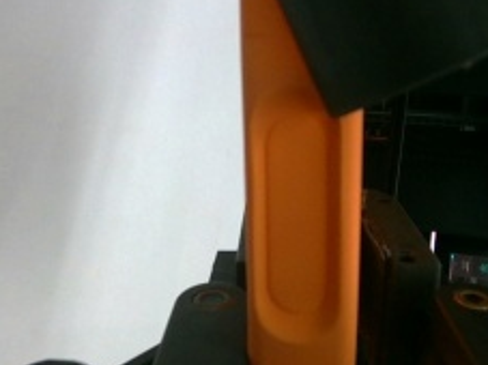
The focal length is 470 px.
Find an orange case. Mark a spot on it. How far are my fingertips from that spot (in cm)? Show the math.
Where the fingertips would meet: pixel (315, 226), depth ≈ 11.2 cm
Orange case: pixel (304, 144), depth ≈ 5.3 cm
Ahead = object depth − fingertip depth = 5.3 − 11.2 = -5.9 cm
Right of the fingertips ≈ -0.6 cm
Down from the fingertips ≈ -1.3 cm
Total distance = √(ahead² + right² + down²) = √((-5.9)² + (-0.6)² + (-1.3)²) = 6.1 cm
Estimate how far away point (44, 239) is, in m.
0.190
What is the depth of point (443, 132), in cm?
202.0
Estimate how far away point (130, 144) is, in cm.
24.2
